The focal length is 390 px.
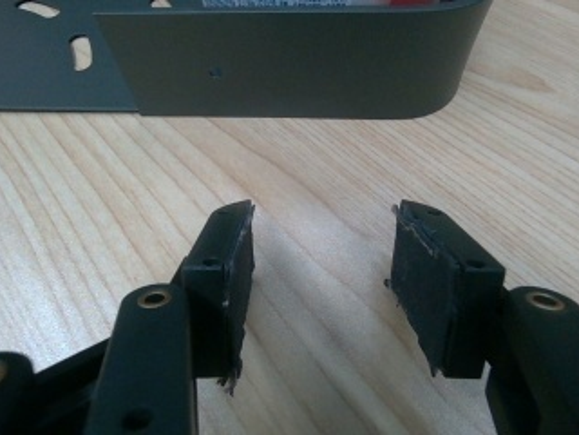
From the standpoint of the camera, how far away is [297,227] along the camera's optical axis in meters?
0.120

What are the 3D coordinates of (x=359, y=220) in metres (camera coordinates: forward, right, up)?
(0.121, 0.021, -0.001)

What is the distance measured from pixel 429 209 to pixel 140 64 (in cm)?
10.1

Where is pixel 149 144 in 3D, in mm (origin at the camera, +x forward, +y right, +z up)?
(139, -50, 26)

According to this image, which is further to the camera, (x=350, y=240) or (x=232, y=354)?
(x=350, y=240)

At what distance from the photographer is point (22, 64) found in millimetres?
162

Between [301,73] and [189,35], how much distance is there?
0.036m

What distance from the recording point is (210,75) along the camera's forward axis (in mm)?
129

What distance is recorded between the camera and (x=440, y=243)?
0.236 feet

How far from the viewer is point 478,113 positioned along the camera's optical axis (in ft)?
0.465

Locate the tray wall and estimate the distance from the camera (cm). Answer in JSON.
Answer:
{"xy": [292, 73], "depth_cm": 12.7}

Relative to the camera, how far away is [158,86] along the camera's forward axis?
0.134m

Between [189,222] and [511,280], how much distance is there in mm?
95

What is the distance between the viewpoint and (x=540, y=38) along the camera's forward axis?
0.162 m

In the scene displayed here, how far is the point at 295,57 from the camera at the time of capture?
12.2cm

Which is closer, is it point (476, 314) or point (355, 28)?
point (476, 314)

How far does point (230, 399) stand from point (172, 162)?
0.079m

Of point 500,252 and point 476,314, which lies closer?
point 476,314
